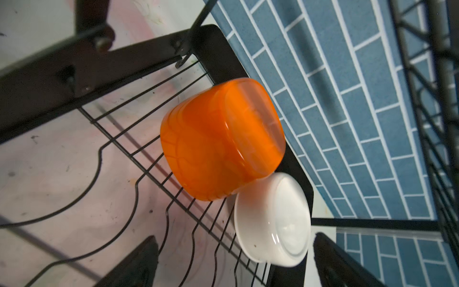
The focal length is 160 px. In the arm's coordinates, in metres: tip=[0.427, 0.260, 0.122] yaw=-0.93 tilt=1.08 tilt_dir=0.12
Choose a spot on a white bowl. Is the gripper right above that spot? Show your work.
White bowl: at (273, 221)
Spot straight below the gripper: (166, 232)
Gap right in the picture ≈ 0.086 m
Gap up in the picture ≈ 0.011 m
Picture right, in the arm's axes = (cos(yaw), sin(yaw)) = (cos(-0.93), sin(-0.93)) = (0.598, -0.802)
Picture up, in the arm's axes = (-sin(yaw), cos(yaw)) = (0.802, 0.598)
Move = gap right * picture right + gap up * picture up = 0.086 * (0.598, -0.802) + 0.011 * (0.802, 0.598) = (0.060, -0.062) m
Goal = tip + move = (0.427, 0.260) + (0.060, -0.062) = (0.487, 0.198) m
Length of the move = sqrt(0.060^2 + (-0.062)^2) = 0.086 m
Lined up (within 0.02 m)? 0.086 >= 0.02, so no
